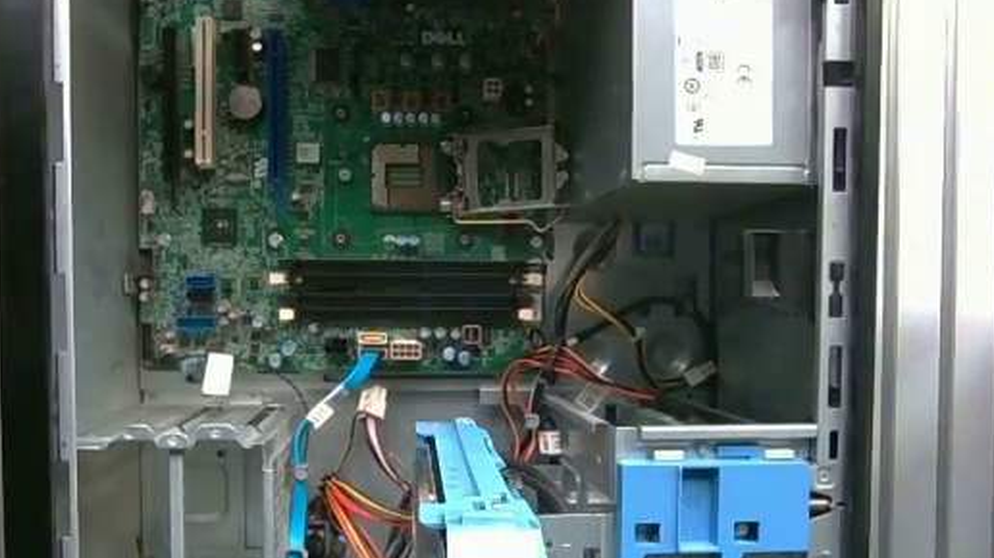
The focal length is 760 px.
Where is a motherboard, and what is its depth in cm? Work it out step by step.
Position in the image: (351, 158)
Endpoints: (139, 167), (561, 175)
Apparent size = √((561 − 139)² + (175 − 167)²) = 422 px
Real size ≈ 24.8 cm
Distance = focal length × real size ÷ apparent size = 760 × 24.8 ÷ 422 = 44.7 cm
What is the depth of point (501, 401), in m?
0.465
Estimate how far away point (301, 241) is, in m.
0.456
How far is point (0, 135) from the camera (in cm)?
29.5
